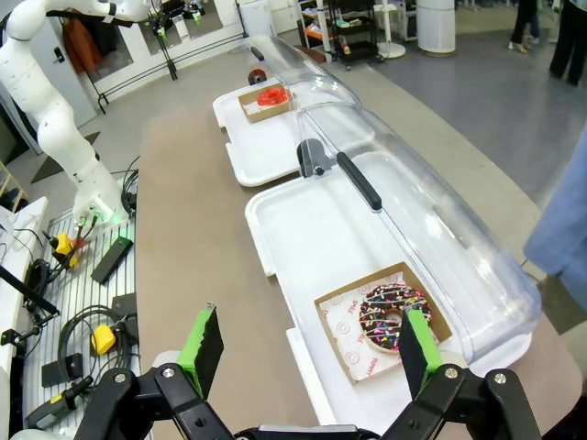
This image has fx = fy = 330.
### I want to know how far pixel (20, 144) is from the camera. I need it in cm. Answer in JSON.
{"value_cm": 376.2}

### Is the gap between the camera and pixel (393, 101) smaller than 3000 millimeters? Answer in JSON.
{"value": true}

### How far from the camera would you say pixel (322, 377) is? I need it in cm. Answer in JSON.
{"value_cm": 39.6}

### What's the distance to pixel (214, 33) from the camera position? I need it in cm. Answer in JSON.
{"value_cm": 355.5}

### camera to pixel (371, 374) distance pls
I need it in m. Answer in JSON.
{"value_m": 0.385}

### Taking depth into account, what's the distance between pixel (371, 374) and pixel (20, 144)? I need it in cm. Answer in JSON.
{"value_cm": 567.6}

